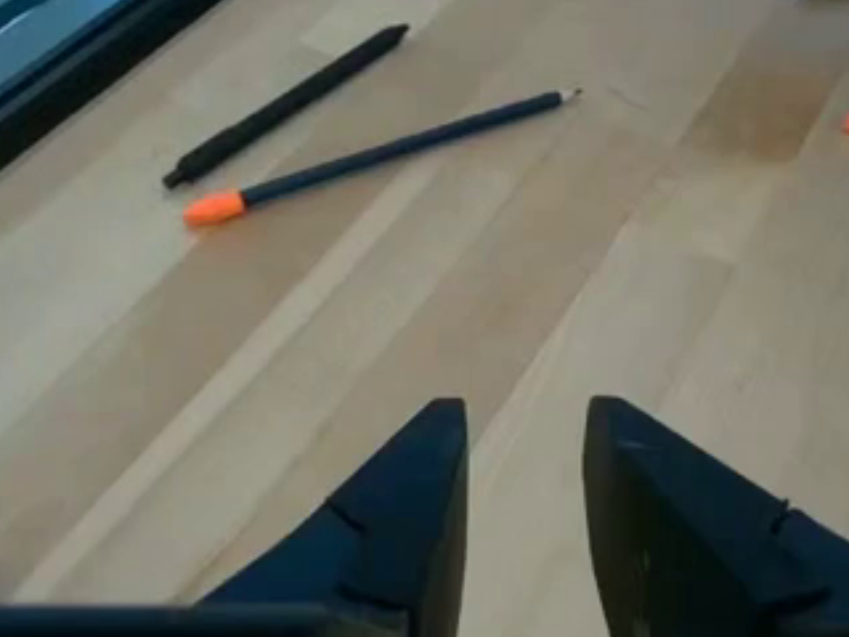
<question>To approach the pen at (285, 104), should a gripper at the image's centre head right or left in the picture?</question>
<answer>left</answer>
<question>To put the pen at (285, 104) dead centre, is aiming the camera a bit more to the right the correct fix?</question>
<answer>no</answer>
